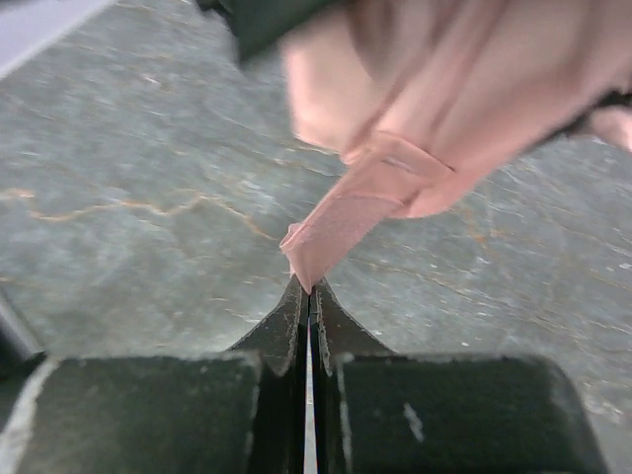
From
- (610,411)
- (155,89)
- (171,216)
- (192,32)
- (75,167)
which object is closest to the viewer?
(610,411)

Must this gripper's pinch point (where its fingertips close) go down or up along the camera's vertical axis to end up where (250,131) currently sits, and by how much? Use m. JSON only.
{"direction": "up", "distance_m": 0.119}

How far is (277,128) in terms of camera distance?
1.203 ft

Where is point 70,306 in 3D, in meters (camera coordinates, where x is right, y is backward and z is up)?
(-0.195, -0.307, -0.055)

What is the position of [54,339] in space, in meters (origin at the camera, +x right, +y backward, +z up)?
(-0.202, -0.298, -0.078)

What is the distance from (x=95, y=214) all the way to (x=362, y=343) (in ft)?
1.080

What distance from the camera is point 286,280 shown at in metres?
0.309

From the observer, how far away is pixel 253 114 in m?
0.375

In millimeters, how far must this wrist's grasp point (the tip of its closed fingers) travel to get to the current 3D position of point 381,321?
160

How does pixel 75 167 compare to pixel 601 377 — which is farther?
pixel 75 167

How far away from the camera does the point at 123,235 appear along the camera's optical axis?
1.083 feet

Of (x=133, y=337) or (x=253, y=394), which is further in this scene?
(x=133, y=337)

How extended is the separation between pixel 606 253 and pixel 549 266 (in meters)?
0.049

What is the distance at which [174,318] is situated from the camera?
0.300 metres

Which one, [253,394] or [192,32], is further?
[192,32]

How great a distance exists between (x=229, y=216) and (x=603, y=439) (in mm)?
318

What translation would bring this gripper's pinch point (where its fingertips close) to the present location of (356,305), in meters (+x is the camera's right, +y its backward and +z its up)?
(0.035, -0.150, -0.034)

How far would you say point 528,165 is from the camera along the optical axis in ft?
1.120

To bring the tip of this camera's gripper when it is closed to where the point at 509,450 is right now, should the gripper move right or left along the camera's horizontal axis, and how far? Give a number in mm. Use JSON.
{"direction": "right", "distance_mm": 17}

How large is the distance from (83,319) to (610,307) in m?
0.408

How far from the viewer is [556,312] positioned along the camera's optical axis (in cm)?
29.1

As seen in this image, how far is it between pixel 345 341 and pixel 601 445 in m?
0.278

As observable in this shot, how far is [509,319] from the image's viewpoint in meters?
0.291

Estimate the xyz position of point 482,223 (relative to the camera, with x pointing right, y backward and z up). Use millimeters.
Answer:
(140, -321, 12)

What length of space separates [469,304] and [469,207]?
0.084m

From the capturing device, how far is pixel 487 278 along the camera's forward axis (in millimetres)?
303

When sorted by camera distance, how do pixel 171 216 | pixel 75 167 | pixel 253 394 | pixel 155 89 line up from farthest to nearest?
pixel 155 89 > pixel 75 167 > pixel 171 216 > pixel 253 394
